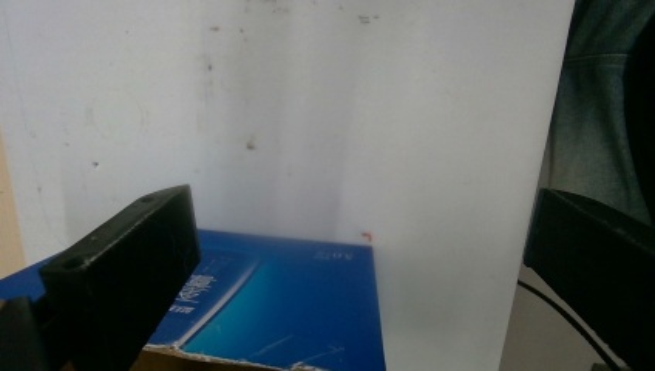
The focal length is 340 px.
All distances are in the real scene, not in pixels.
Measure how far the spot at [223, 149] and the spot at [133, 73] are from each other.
0.103 meters.

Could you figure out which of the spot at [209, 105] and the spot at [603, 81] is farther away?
The spot at [603, 81].

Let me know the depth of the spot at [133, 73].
0.299 meters.

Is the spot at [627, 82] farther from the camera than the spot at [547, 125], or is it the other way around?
The spot at [627, 82].

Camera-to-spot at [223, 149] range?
0.309 meters.

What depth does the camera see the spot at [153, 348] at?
0.175 meters.

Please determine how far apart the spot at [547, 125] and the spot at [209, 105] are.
0.294 meters.

